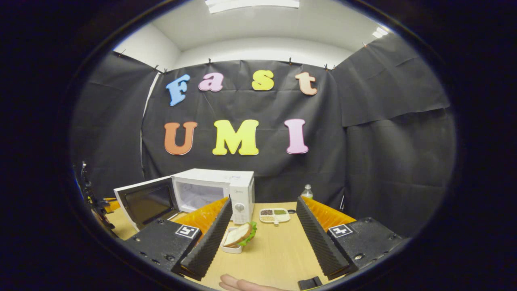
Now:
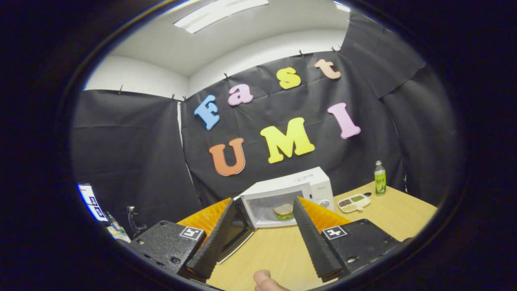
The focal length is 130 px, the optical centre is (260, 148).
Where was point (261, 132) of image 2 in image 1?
[215, 123]
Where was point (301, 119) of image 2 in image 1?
[256, 122]
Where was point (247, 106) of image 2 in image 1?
[213, 94]
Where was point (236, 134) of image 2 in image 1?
[192, 118]
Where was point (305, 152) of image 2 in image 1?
[248, 153]
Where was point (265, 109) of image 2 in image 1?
[227, 102]
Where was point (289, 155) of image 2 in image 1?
[232, 152]
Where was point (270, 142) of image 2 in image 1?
[219, 135]
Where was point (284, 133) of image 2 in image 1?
[235, 130]
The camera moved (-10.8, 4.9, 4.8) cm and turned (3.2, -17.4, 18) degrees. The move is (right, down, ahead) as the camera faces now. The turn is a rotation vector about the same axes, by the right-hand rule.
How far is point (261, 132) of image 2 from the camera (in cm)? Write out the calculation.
Same point in image 1: (215, 123)
Lens distortion: small
With the camera's turn undone = (215, 123) rotated by (-3.2, 17.4, -18) degrees = (252, 140)
Shift in x = 252 - 261 = -9 px, too small to triangulate
Estimated depth ≈ 100.7 cm
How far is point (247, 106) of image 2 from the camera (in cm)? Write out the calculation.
Same point in image 1: (213, 94)
Lens distortion: too large to triangulate
Estimated depth ≈ 105.2 cm
